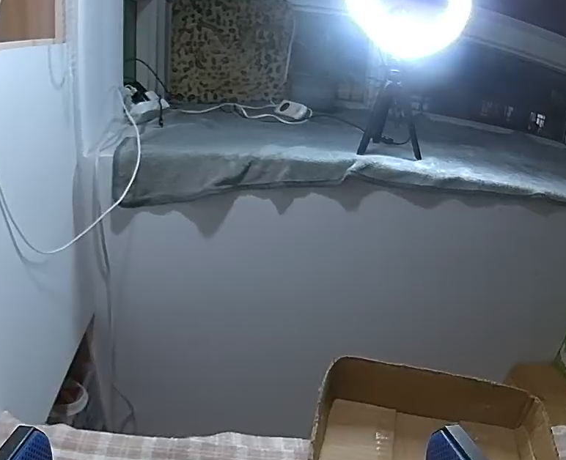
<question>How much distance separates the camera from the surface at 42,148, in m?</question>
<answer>About 0.560 m</answer>
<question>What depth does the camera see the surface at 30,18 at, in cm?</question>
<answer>About 58.9 cm</answer>
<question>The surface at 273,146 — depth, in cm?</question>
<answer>About 80.6 cm</answer>
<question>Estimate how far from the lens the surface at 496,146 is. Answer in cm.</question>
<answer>About 116.5 cm</answer>
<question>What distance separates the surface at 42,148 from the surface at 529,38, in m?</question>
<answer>About 1.622 m</answer>
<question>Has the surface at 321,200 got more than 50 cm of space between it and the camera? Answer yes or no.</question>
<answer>Yes</answer>
